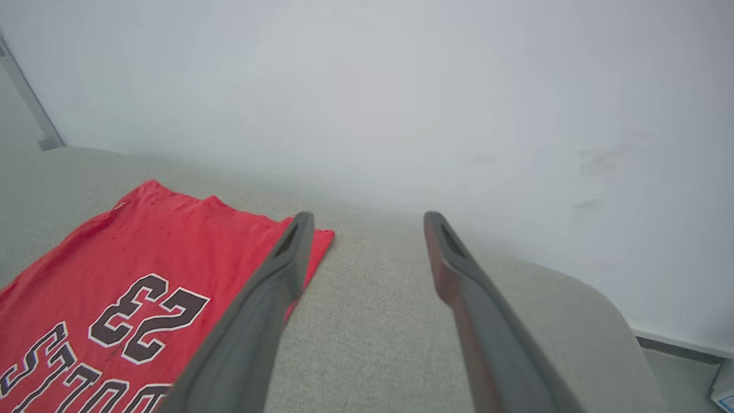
sensor-to-surface at (136, 203) distance: 41.8 cm
farther target (the surface at (487, 366), the surface at (347, 138)): The surface at (347, 138)
camera depth of the surface at (344, 237): 41.2 cm
the surface at (382, 323) depth (from camera): 30.7 cm
nearest pick (the surface at (393, 313), the surface at (577, 296)): The surface at (393, 313)
